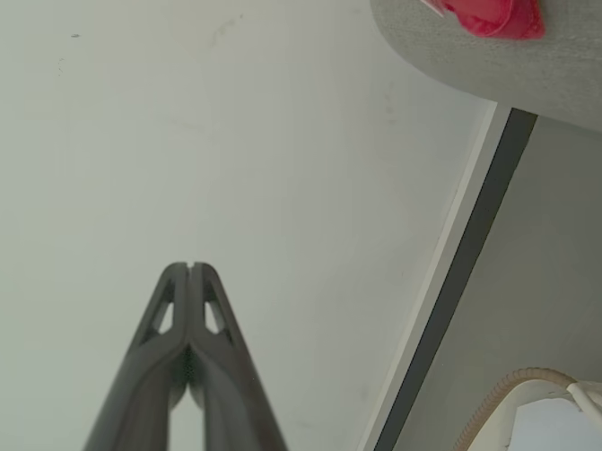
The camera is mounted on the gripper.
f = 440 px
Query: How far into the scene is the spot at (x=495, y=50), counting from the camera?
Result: 11.2 inches
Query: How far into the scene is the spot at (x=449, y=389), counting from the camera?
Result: 30.8 inches
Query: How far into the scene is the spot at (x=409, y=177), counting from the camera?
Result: 25.3 inches
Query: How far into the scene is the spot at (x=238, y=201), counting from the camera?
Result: 23.2 inches
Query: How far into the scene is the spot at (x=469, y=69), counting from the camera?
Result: 12.9 inches
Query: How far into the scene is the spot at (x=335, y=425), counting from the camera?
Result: 31.5 inches
